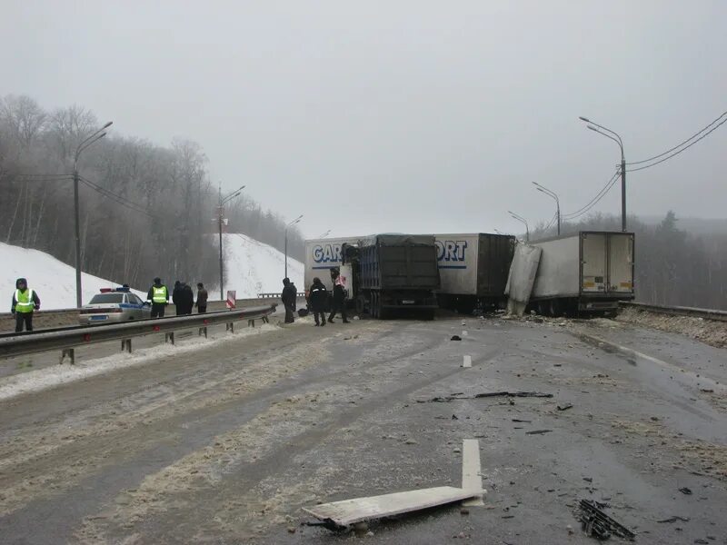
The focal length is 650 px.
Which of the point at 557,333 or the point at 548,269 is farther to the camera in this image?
the point at 548,269

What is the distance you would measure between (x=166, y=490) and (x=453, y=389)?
5.02 meters

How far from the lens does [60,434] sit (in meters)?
6.45

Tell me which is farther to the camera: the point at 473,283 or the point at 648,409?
the point at 473,283

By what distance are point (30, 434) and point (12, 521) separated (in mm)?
2609

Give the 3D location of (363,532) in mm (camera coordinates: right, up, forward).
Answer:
(3, -1544, 3865)

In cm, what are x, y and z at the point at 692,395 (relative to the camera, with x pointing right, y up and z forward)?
(435, -163, 864)

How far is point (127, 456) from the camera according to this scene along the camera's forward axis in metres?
5.61

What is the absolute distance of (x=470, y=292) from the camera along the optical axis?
90.2 feet

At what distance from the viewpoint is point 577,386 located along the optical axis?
30.1ft

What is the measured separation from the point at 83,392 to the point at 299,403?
10.6 ft

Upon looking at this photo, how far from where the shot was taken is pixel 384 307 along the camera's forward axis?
2506 centimetres

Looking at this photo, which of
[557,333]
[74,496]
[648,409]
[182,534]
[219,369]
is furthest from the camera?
[557,333]

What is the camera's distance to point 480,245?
27.2 meters

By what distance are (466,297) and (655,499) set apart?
24410 millimetres

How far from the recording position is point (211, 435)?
6363mm

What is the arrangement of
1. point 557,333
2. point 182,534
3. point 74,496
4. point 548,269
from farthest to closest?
point 548,269, point 557,333, point 74,496, point 182,534

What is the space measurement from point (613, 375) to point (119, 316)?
18.1m

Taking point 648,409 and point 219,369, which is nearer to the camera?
point 648,409

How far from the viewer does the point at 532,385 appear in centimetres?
923

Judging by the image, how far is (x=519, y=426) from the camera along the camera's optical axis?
6.70 metres

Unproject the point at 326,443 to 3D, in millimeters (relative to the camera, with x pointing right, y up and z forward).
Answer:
(-339, -1576, 5996)

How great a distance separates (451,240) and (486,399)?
19570mm
